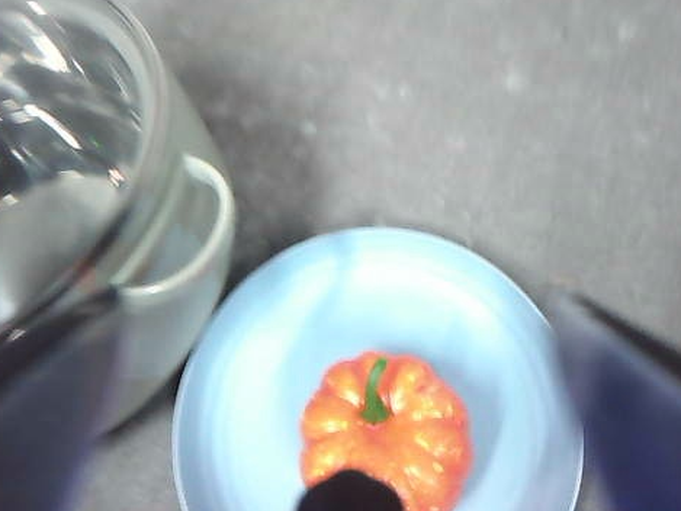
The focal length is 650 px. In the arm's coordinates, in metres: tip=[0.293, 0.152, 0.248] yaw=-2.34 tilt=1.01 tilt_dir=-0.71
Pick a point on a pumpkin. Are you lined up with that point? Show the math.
Pumpkin: at (385, 430)
Spot straight below the gripper: (373, 488)
Gap right in the image ≈ 0.006 m
Gap up in the image ≈ 0.023 m
Image right, in the arm's axes = (cos(yaw), sin(yaw)) = (cos(-2.34), sin(-2.34)) = (-0.696, -0.718)
Image up, in the arm's axes = (-sin(yaw), cos(yaw)) = (0.718, -0.696)
Move = gap right * image right + gap up * image up = 0.006 * (-0.696, -0.718) + 0.023 * (0.718, -0.696) = (0.012, -0.020) m
Goal = tip + move = (0.293, 0.152) + (0.012, -0.020) = (0.305, 0.132) m
Length of the move = sqrt(0.012^2 + (-0.020)^2) = 0.023 m
Lined up (within 0.02 m)? 0.023 >= 0.02, so no
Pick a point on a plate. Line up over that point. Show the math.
Plate: at (286, 337)
Spot straight below the gripper: (373, 488)
Gap right in the image ≈ -0.049 m
Gap up in the image ≈ 0.088 m
Image right, in the arm's axes = (cos(yaw), sin(yaw)) = (cos(-2.34), sin(-2.34)) = (-0.696, -0.718)
Image up, in the arm's axes = (-sin(yaw), cos(yaw)) = (0.718, -0.696)
Move = gap right * image right + gap up * image up = -0.049 * (-0.696, -0.718) + 0.088 * (0.718, -0.696) = (0.097, -0.026) m
Goal = tip + move = (0.293, 0.152) + (0.097, -0.026) = (0.390, 0.126) m
Length of the move = sqrt(0.097^2 + (-0.026)^2) = 0.100 m
Lined up before the move (within 0.02 m)? 0.100 >= 0.02, so no
